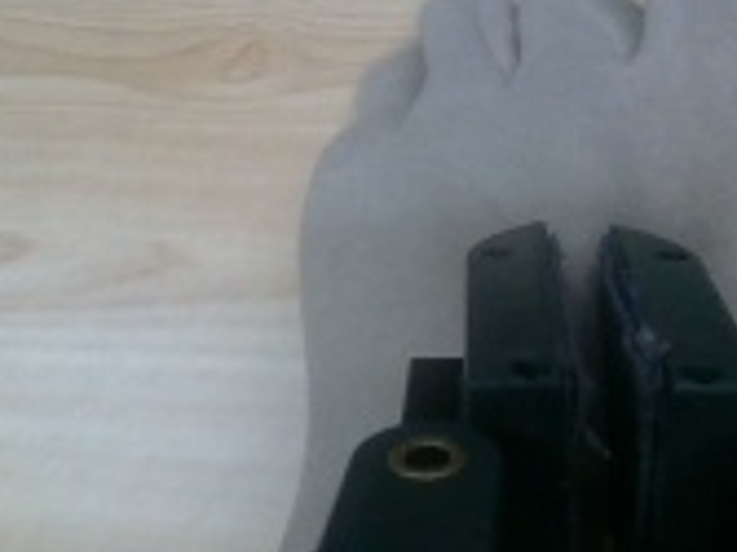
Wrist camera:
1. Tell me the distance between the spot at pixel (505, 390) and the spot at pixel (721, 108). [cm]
approx. 9.1 centimetres
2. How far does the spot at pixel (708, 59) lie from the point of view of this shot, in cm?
approx. 15.4 centimetres
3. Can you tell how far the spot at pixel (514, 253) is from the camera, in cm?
approx. 10.1 centimetres
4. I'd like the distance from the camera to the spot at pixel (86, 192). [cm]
approx. 23.2 centimetres
